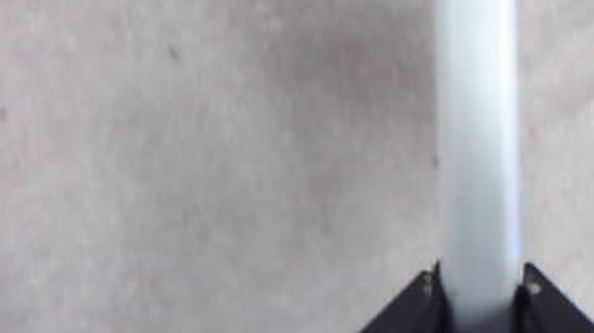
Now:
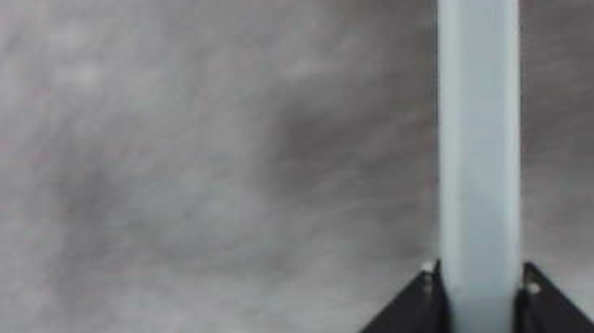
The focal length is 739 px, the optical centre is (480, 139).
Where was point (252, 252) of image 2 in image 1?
[383, 85]
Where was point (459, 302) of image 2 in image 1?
moved
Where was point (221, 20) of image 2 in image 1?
out of view
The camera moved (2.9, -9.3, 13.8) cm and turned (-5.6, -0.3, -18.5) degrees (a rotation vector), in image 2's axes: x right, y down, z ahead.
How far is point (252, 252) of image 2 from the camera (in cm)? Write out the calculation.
Same point in image 1: (383, 85)
Lens distortion: small
Without the rotation = (383, 85) rotated by (5.6, 0.3, 18.5) degrees = (420, -15)
Disparity in y = -15 - 252 = -267 px
Pixels from centre = -15 - 139 = -154 px
Depth = (focal length * move down - pixels from centre * move ahead) / disparity = (739 * (-9.3) - (-154) * 13.8) / (-267) = (-6872.7 - (-2125.2)) / (-267) = -4747.5 / (-267) = 17.8 cm
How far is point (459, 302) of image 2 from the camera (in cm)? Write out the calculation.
Same point in image 1: it moved, so can't triangulate
Estimated depth ~ 11.3 cm
